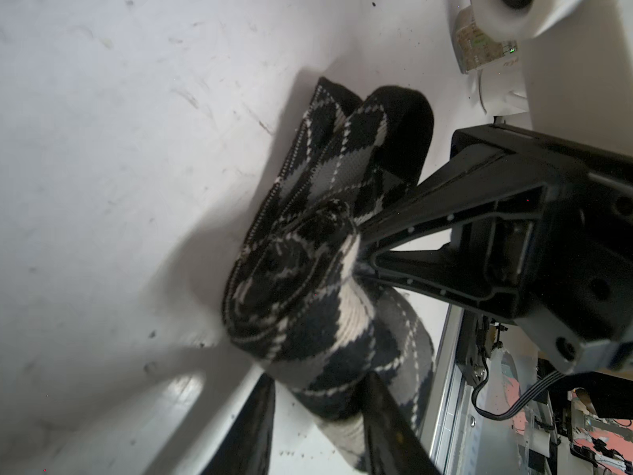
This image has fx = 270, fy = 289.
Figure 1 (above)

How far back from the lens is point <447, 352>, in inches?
10
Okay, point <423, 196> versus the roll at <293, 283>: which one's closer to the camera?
roll at <293, 283>
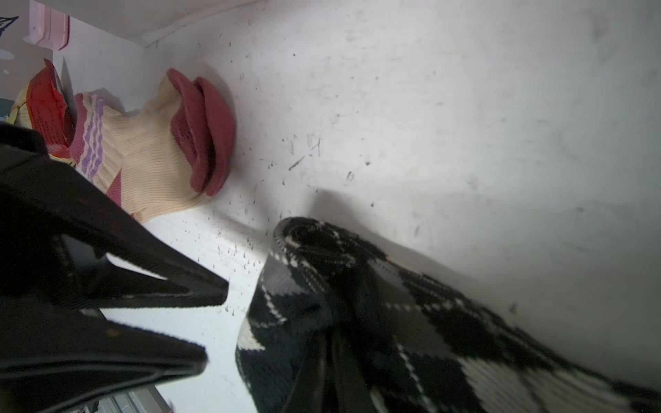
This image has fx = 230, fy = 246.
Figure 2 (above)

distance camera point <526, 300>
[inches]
3
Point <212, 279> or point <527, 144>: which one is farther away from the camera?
point <212, 279>
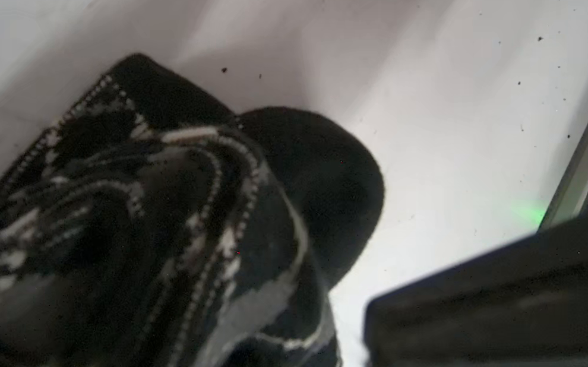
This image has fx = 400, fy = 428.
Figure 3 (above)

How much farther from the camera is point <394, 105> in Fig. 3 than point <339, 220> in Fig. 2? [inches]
2
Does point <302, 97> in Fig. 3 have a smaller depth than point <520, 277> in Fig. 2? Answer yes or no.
no
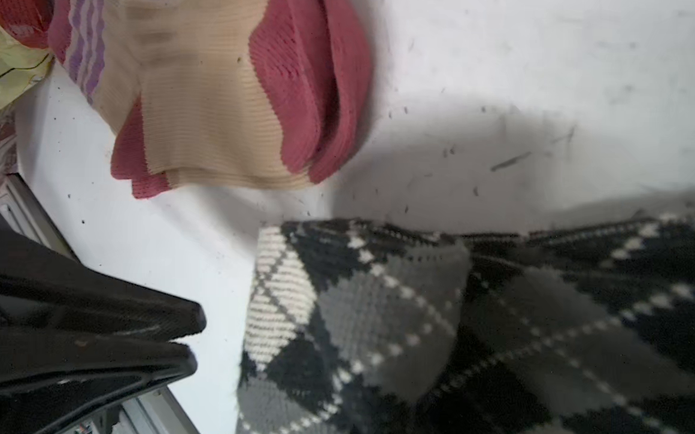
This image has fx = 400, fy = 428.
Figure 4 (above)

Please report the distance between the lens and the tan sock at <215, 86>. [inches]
7
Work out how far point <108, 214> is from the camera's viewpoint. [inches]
13
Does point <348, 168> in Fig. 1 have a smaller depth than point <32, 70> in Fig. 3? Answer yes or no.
no
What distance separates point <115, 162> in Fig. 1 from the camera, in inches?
3
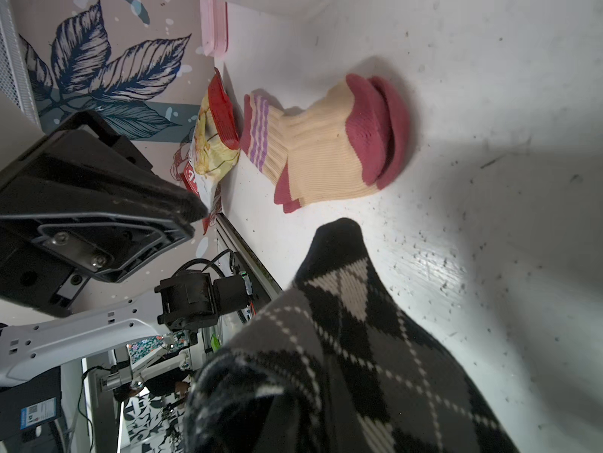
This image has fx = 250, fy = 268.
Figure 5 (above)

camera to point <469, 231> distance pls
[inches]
5
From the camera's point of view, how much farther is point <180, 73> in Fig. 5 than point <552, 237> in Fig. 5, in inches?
20
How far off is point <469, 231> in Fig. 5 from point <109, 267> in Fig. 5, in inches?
8
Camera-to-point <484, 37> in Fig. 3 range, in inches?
7
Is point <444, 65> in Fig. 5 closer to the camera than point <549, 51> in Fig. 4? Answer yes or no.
no
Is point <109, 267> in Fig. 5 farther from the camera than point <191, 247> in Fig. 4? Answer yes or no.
no
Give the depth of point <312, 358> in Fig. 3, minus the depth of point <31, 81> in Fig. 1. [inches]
1
